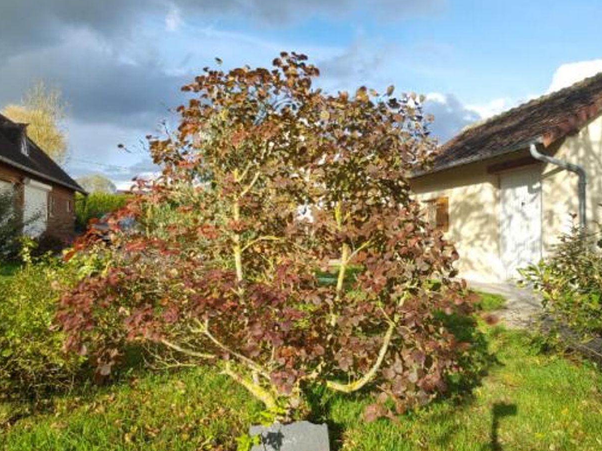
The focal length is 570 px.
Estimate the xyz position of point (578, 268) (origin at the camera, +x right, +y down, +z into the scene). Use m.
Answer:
(2.17, 0.33, 4.48)

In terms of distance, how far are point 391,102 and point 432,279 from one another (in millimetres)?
1228

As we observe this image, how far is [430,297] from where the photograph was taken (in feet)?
11.2

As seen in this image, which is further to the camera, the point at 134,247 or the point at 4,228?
the point at 4,228

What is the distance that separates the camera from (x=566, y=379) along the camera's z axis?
5132 millimetres

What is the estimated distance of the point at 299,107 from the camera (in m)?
4.02

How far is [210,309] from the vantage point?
334 cm

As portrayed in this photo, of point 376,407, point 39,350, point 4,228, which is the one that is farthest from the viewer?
point 4,228

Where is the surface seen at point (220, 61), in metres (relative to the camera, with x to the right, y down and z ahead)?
(-0.56, -1.15, 4.00)

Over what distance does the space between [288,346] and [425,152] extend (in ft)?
5.31

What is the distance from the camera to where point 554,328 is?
456cm

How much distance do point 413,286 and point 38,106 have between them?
3662 cm

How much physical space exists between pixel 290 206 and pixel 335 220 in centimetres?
32

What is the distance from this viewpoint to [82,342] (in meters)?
3.65

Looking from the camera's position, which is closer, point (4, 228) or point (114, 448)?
point (114, 448)

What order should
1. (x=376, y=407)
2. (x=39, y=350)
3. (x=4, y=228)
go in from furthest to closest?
(x=4, y=228)
(x=39, y=350)
(x=376, y=407)

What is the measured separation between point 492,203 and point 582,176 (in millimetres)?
2150

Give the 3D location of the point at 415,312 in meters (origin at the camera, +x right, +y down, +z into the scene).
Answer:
(0.64, 0.49, 3.19)

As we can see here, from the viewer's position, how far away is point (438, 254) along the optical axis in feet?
10.8

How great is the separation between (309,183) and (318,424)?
1592 mm

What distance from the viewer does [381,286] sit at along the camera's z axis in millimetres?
3247

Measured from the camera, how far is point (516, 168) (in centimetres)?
1151
